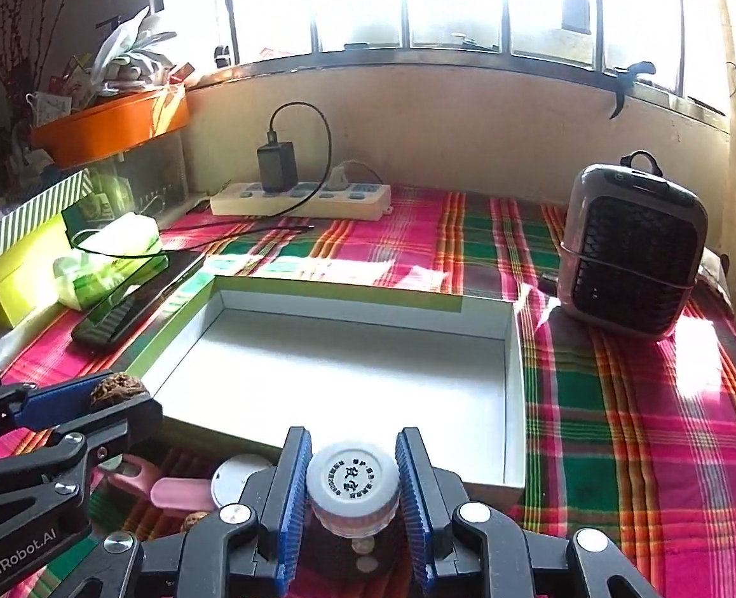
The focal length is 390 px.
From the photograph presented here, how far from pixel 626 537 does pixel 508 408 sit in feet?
0.361

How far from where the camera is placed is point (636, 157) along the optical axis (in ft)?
1.440

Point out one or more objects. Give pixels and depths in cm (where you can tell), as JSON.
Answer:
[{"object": "round white lid", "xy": [241, 477]}, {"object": "white printed cap", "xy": [353, 477], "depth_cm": 9.8}, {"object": "pink clip", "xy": [175, 490], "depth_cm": 16.2}, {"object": "walnut", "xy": [117, 388], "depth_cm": 13.9}]

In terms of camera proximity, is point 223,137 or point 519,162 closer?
point 519,162

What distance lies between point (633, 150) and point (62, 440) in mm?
650

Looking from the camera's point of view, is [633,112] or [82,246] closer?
[82,246]

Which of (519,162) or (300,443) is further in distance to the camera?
(519,162)

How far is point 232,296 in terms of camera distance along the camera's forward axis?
1.044ft

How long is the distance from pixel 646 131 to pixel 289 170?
1.696ft

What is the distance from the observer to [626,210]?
0.231 metres

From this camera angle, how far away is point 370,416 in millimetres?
227

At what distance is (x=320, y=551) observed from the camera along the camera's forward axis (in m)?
0.148

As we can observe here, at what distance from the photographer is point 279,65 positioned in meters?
0.521

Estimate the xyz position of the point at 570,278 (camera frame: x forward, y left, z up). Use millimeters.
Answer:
(282, -161, 19)

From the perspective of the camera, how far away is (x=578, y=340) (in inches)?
10.94

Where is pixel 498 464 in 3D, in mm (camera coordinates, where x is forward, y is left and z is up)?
(193, -73, -89)

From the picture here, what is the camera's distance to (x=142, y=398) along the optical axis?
13.7 cm

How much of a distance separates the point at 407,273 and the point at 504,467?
0.694ft
